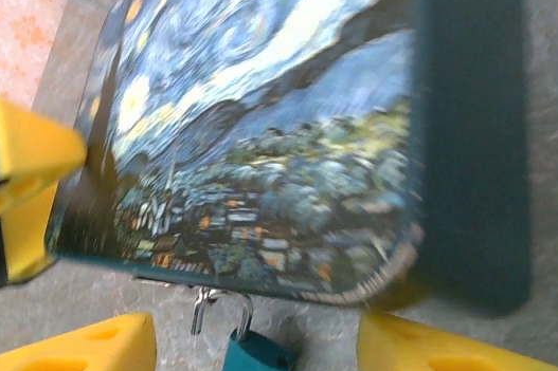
Is the padlock inside 100 mm of the manipulator's finger tips?
(1) No (2) Yes
(2) Yes

